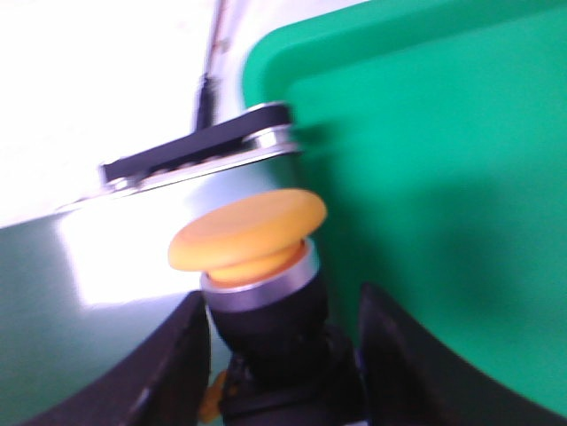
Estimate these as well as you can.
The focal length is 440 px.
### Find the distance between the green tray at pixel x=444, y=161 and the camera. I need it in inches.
About 10.4 in.

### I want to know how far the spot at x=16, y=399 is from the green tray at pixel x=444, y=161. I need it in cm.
About 26.8 cm.

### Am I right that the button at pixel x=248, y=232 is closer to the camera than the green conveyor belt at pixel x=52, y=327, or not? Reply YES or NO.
YES.

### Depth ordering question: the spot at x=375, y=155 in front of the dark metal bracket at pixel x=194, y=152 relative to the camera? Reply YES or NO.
NO.

